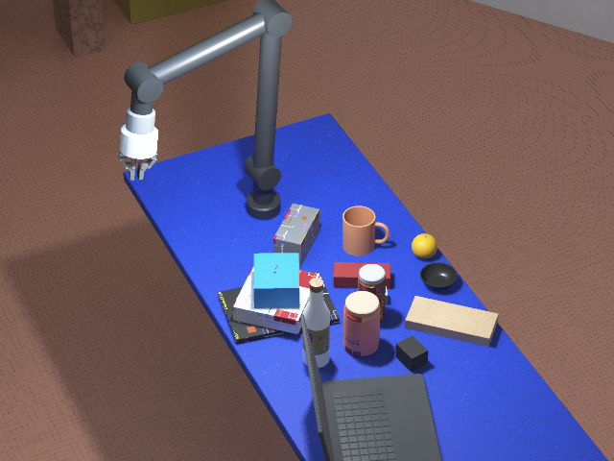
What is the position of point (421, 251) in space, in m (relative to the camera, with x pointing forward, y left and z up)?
(4.225, -0.272, -0.049)

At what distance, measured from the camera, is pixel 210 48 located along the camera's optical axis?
13.136 feet

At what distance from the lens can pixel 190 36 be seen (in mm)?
6386

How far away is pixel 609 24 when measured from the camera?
20.706ft

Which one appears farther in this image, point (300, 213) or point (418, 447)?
point (300, 213)

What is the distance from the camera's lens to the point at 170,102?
239.55 inches

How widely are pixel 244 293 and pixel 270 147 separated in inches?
15.20

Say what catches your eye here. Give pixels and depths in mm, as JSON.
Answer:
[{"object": "box", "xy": [451, 321], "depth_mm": 4058}]

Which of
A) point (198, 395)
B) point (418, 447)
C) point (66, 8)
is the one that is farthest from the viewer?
point (66, 8)

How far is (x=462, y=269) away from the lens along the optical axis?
5.436 m

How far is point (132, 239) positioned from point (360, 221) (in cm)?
141.8

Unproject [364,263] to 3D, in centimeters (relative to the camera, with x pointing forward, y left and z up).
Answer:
(419.2, -13.4, -7.8)

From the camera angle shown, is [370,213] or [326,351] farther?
[370,213]

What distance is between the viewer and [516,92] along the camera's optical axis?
20.095ft

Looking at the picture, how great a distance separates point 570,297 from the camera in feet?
17.522

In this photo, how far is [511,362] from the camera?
13.105 ft

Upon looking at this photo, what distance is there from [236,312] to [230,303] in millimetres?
68

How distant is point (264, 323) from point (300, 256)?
9.28 inches
